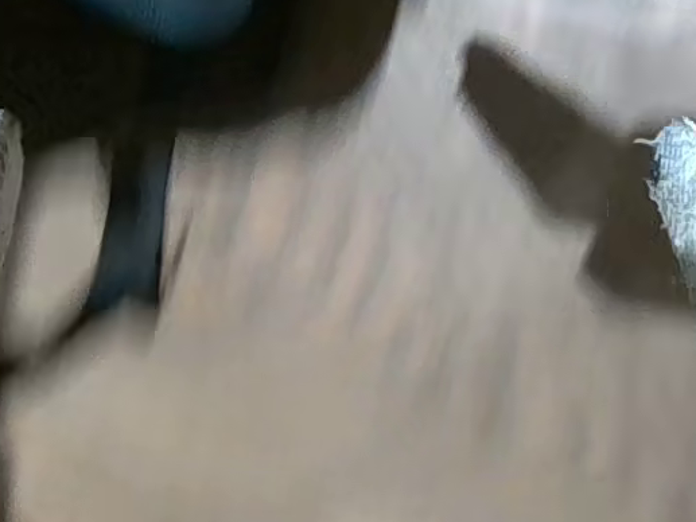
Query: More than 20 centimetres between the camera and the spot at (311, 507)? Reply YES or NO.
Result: YES
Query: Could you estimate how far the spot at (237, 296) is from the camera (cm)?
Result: 32.8 centimetres or so.
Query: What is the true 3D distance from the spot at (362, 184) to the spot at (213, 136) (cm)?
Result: I'd say 5.8 centimetres.
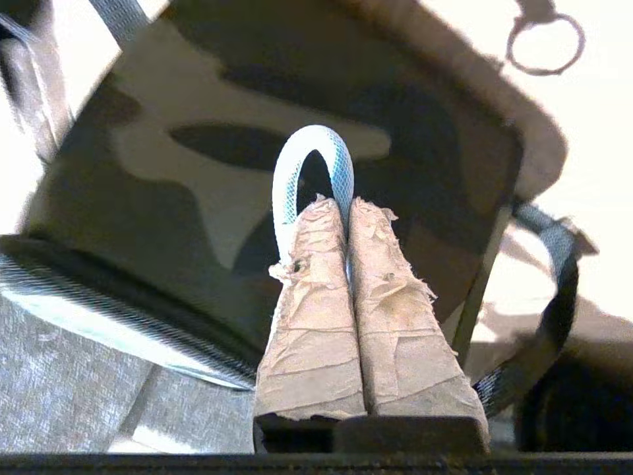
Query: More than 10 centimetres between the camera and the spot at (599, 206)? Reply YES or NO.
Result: YES
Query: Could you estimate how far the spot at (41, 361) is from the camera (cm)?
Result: 62.6 centimetres or so.
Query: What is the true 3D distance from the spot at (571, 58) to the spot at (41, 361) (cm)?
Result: I'd say 73.2 centimetres.
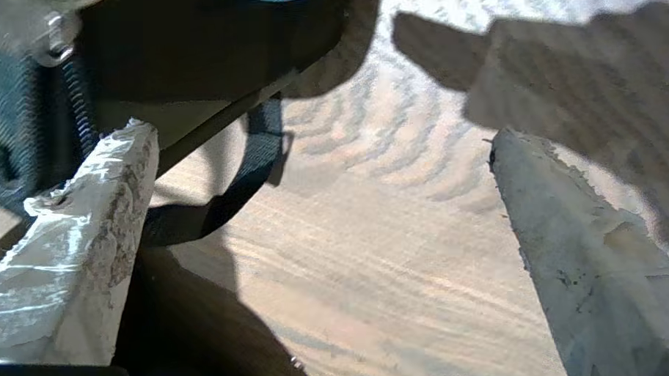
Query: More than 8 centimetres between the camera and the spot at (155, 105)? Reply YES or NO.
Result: YES
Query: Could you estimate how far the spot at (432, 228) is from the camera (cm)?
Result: 31.0 centimetres or so.
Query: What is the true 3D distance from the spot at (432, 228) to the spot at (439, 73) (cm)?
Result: I'd say 10.2 centimetres.
